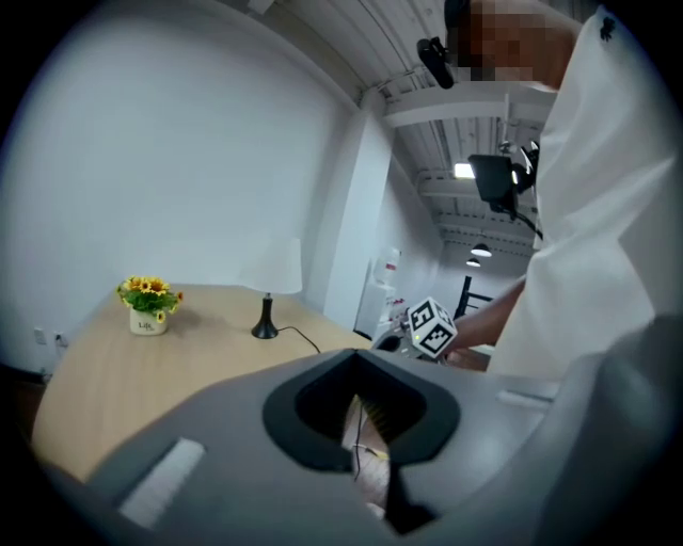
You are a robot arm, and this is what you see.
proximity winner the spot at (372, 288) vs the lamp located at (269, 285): the lamp located at (269, 285)
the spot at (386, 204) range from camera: 2.09 m
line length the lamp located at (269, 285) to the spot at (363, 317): 1.50 m
